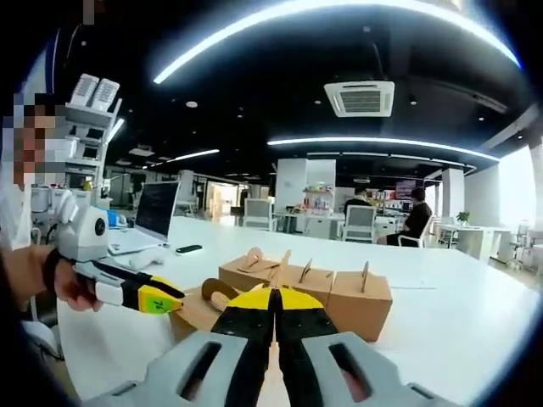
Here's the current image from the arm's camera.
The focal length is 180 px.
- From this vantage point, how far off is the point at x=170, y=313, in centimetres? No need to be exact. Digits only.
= 15
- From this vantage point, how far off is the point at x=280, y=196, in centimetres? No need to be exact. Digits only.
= 490
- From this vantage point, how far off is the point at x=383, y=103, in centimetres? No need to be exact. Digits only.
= 180
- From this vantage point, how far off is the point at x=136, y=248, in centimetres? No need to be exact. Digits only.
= 46
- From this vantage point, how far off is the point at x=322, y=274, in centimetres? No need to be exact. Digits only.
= 28
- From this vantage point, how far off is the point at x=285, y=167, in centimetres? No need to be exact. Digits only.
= 491
